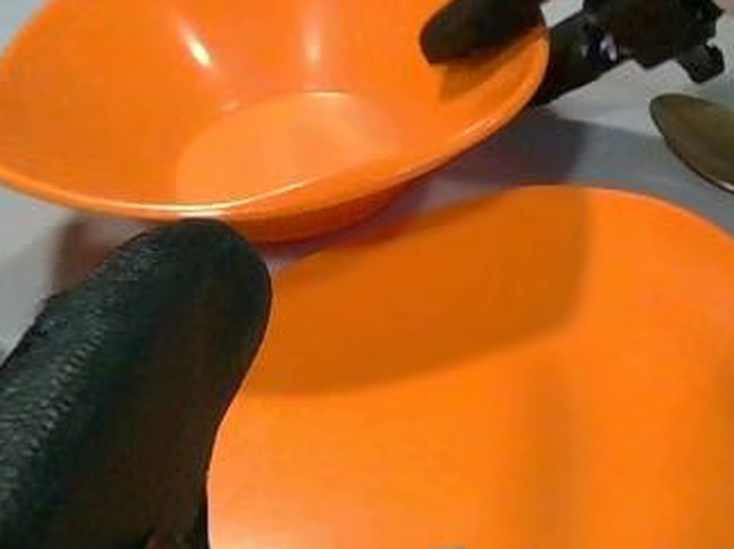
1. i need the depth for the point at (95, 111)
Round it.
0.35 metres
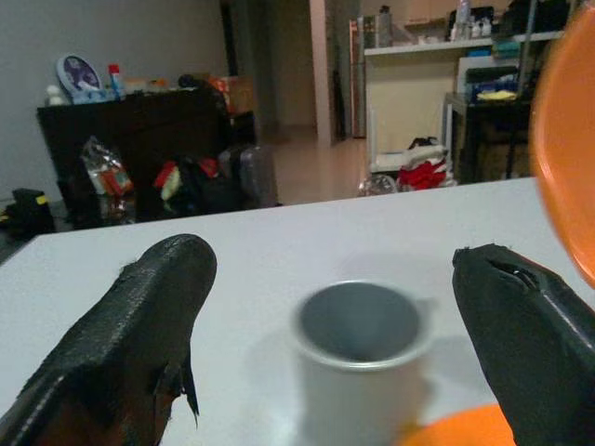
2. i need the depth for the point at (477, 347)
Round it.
0.09 metres
